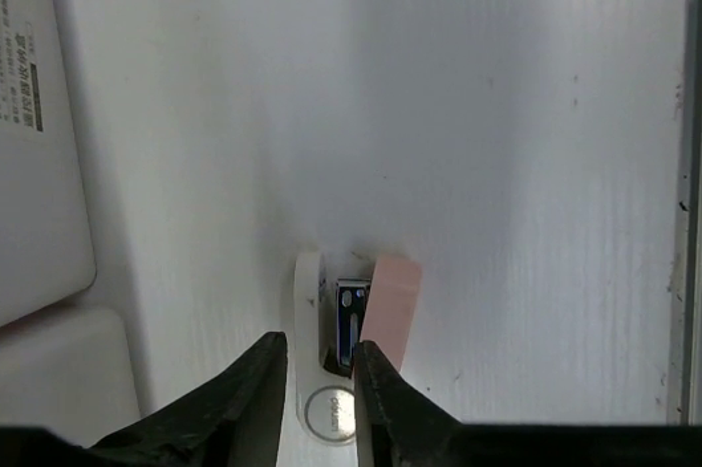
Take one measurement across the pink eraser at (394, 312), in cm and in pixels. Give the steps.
True span ≈ 1.6 cm
Edge pixels: (367, 306), (413, 317)
Span in the image = √((413 - 367)² + (317 - 306)²) = 47 px
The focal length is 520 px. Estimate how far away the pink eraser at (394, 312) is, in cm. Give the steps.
Distance = focal length × true span / span in the image = 520 × 1.6 / 47 = 17.7 cm
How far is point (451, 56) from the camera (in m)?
0.171
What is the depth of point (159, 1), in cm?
17.6
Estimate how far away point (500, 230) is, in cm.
18.3
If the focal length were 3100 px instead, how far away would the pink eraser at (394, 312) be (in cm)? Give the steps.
Distance = focal length × true span / span in the image = 3100 × 1.6 / 47 = 105.5 cm
